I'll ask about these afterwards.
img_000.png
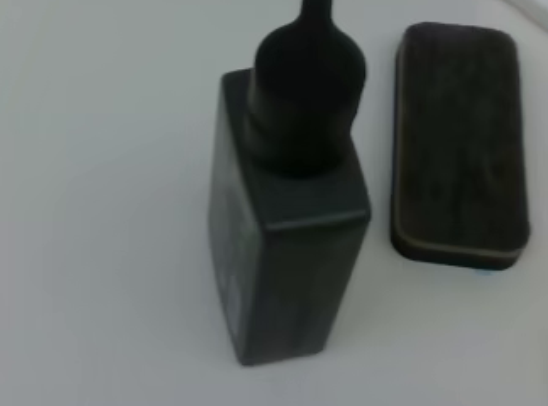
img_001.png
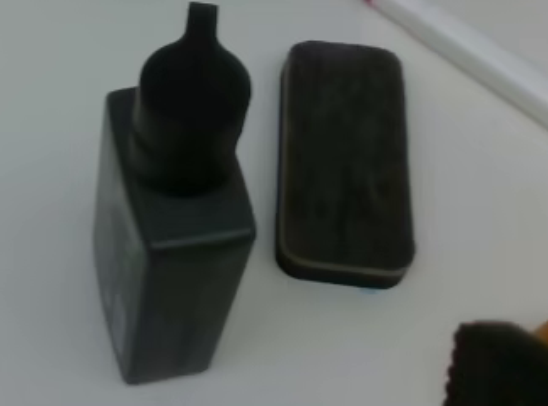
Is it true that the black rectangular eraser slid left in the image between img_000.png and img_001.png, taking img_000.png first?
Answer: yes
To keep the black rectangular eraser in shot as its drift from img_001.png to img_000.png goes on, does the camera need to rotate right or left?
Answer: right
